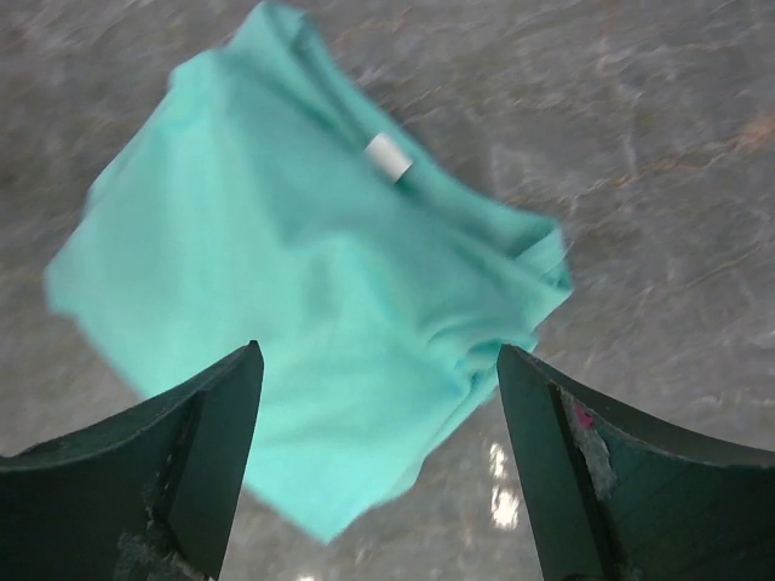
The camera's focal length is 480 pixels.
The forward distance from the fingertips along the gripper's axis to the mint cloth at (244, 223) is 8.8 centimeters.
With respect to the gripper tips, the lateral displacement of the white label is 0.2 centimeters right.
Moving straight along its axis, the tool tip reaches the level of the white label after 13.0 centimeters.
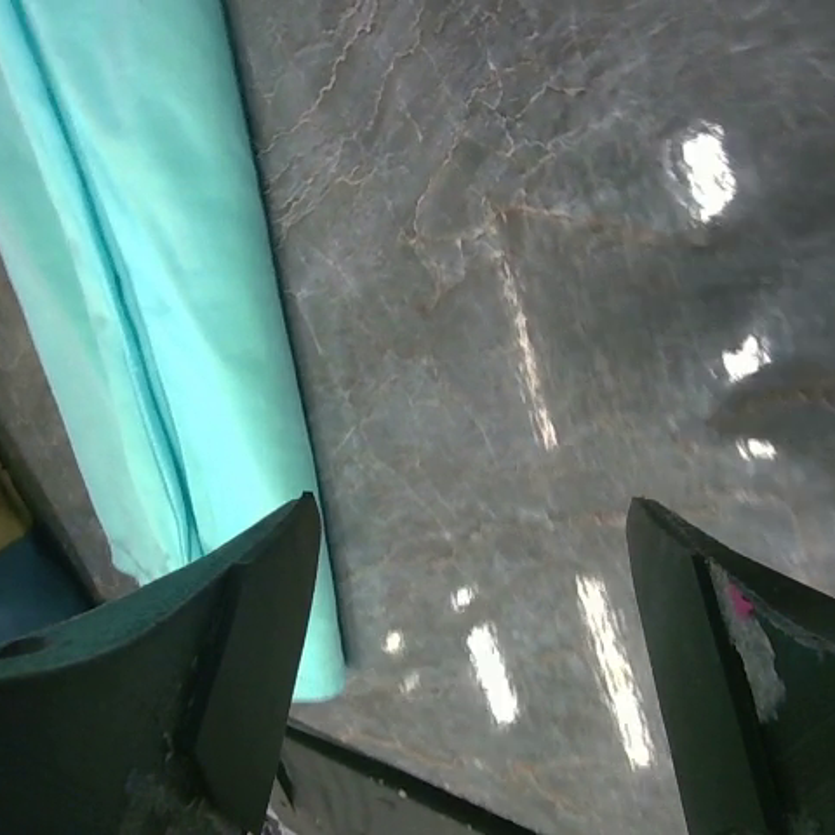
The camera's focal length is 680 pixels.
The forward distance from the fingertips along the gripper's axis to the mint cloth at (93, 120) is 12.7 centimeters.
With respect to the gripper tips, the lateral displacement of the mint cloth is 11.8 centimeters left.
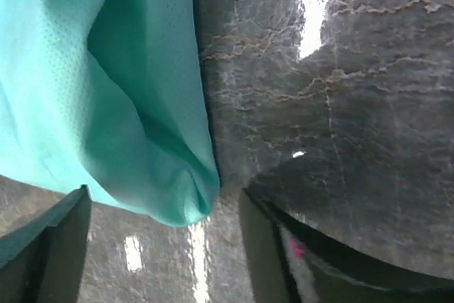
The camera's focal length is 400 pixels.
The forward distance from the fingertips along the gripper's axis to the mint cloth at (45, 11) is 3.5 centimeters.
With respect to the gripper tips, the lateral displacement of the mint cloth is 3.8 centimeters left.
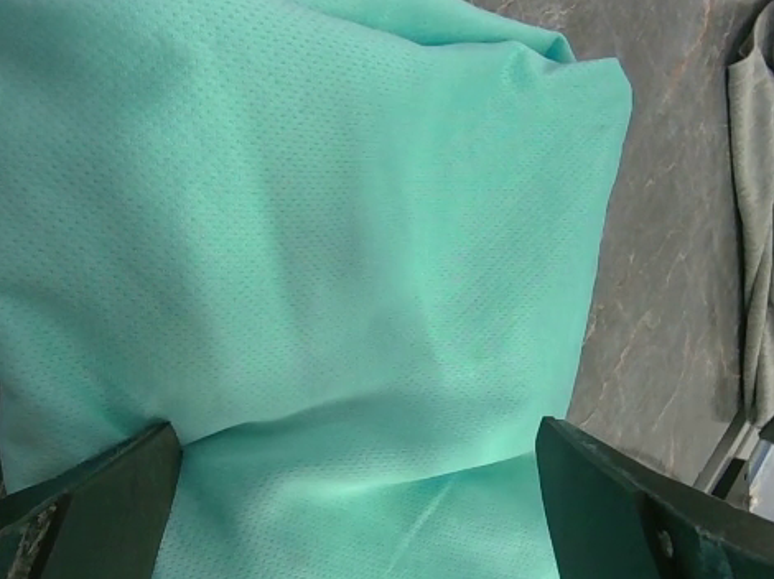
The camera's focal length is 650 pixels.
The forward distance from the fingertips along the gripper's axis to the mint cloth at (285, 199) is 2.9 centimeters.
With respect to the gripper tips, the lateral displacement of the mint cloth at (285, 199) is 1.3 centimeters left.
